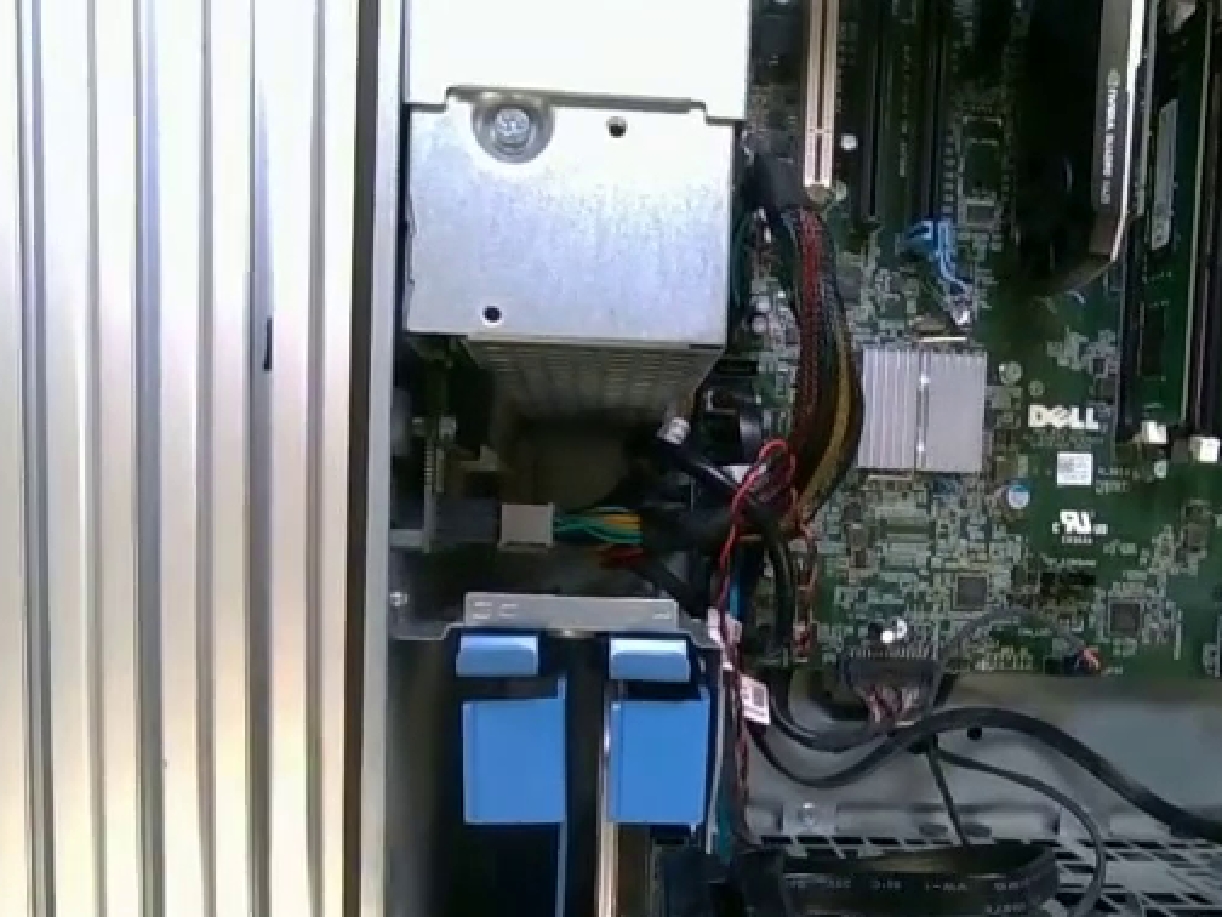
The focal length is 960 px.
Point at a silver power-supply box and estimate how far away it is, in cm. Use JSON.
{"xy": [575, 122], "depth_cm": 18.4}
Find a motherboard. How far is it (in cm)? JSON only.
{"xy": [1189, 483], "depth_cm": 34.8}
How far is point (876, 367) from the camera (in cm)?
32.8
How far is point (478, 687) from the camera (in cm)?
20.1
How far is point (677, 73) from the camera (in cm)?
18.4
